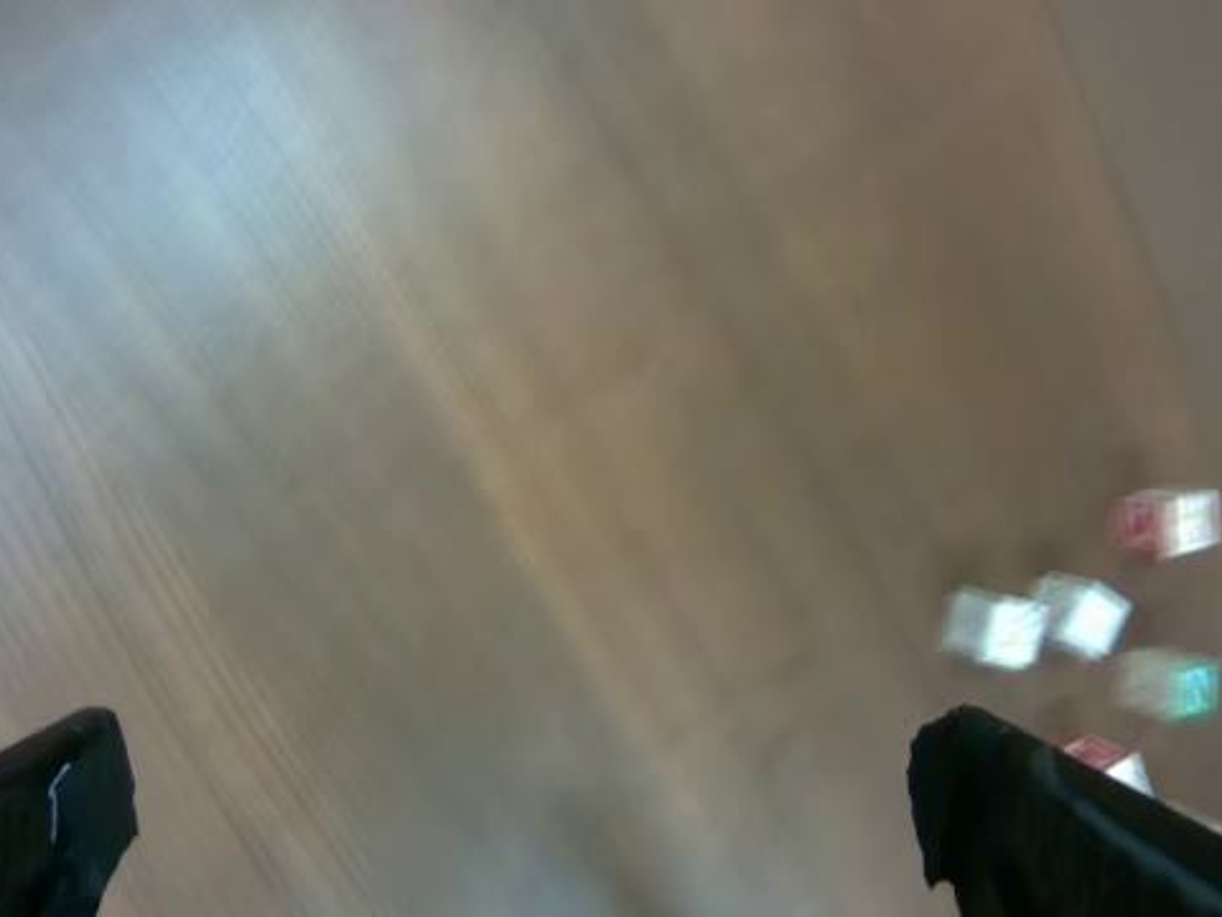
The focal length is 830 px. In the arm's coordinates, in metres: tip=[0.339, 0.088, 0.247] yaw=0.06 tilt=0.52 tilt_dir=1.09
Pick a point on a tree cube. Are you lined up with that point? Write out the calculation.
Tree cube: pixel (996, 622)
Where the gripper would land: (357, 530)
Gap right in the picture ~ 0.307 m
Gap up in the picture ~ -0.048 m
Picture right, in the arm's axes = (cos(yaw), sin(yaw)) = (cos(0.06), sin(0.06)) = (0.998, 0.060)
Picture up, in the arm's axes = (-sin(yaw), cos(yaw)) = (-0.060, 0.998)
Move = gap right * picture right + gap up * picture up = 0.307 * (0.998, 0.060) + (-0.048) * (-0.060, 0.998) = (0.309, -0.029) m
Goal = tip + move = (0.339, 0.088) + (0.309, -0.029) = (0.648, 0.059) m
Length of the move = sqrt(0.309**2 + (-0.029)**2) = 0.310 m
Lined up (within 0.02 m)? 0.310 >= 0.02, so no
